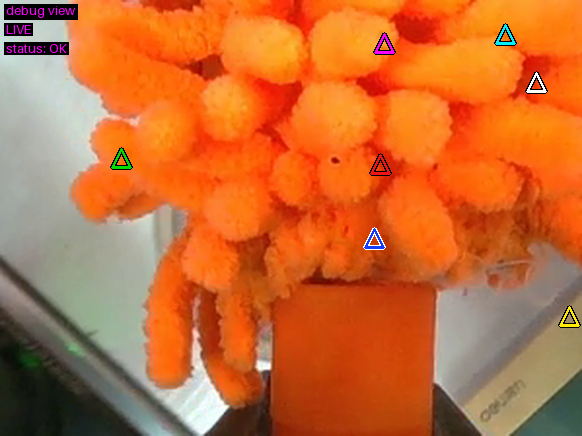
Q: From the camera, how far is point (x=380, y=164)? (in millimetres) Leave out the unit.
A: 98
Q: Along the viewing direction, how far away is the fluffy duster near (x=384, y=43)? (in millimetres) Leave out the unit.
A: 92
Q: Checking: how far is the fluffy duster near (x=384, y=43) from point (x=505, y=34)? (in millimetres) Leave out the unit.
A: 14
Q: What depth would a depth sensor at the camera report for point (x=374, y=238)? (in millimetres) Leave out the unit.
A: 102
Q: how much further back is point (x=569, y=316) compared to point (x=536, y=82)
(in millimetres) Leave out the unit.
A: 132
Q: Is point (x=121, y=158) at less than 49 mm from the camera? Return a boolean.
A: False
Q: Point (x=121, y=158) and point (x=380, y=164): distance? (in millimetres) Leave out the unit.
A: 36
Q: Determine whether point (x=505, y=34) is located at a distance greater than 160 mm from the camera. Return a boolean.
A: False
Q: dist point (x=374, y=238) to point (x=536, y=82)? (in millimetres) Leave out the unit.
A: 28
